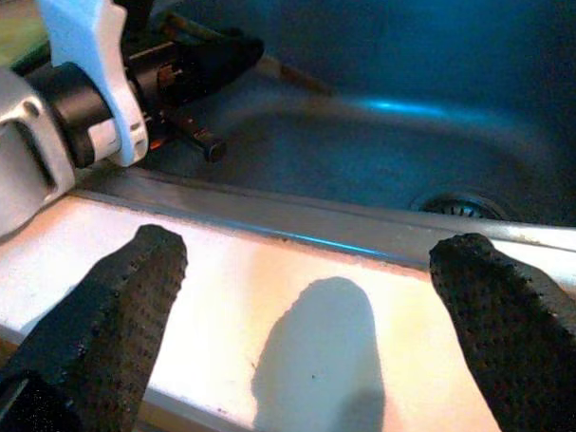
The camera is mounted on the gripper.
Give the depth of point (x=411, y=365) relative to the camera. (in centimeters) 11.3cm
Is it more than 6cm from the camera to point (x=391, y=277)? yes
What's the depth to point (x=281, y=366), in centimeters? 11.8cm
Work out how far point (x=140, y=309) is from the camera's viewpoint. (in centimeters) 7.6cm
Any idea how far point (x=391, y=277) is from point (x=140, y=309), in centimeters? 8.6cm
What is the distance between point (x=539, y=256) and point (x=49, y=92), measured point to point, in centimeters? 20.3cm
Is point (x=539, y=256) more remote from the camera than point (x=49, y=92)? no
